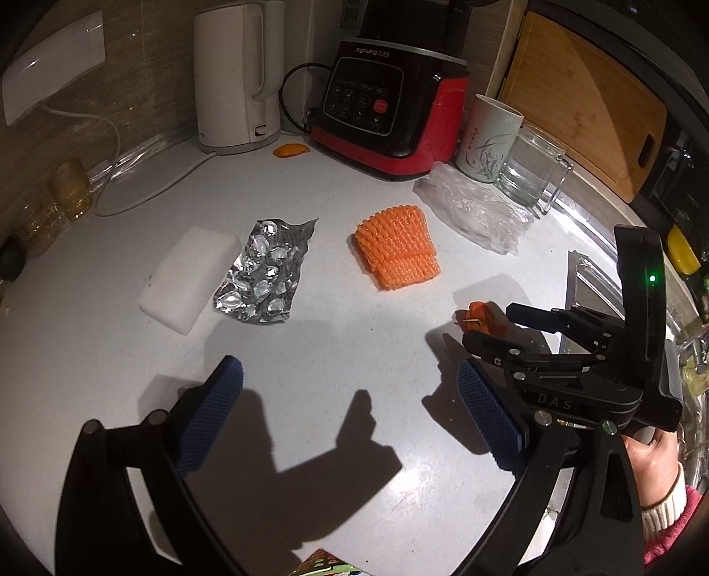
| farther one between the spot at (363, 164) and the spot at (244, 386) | the spot at (363, 164) |
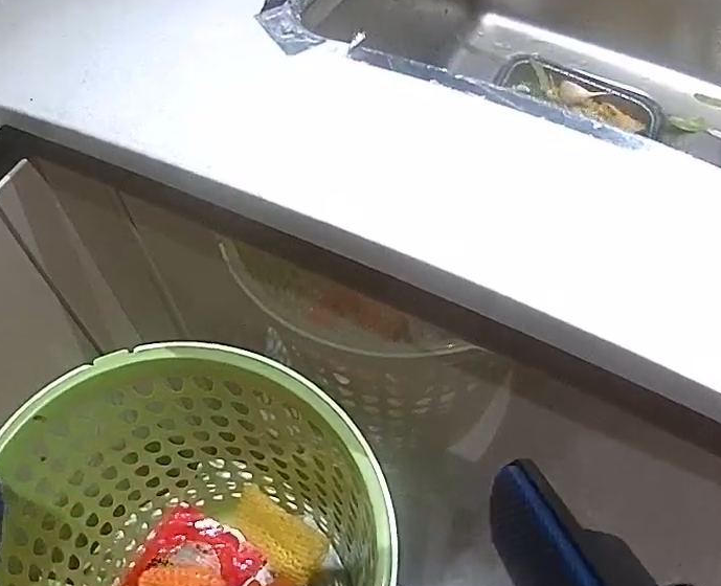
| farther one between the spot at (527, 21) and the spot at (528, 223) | the spot at (527, 21) |
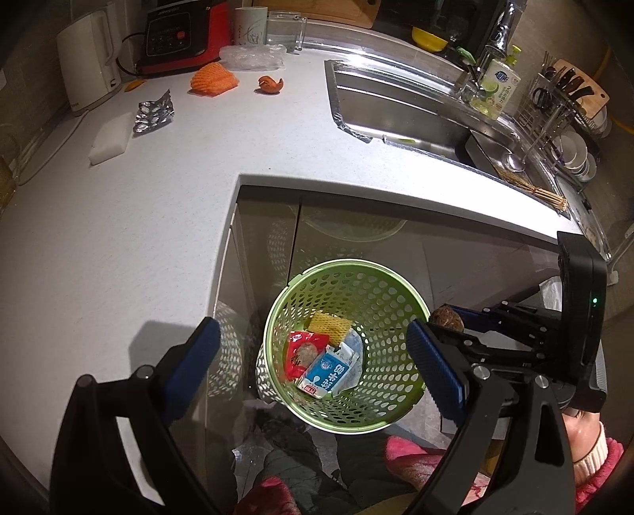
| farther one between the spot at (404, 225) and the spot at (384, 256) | the spot at (384, 256) |
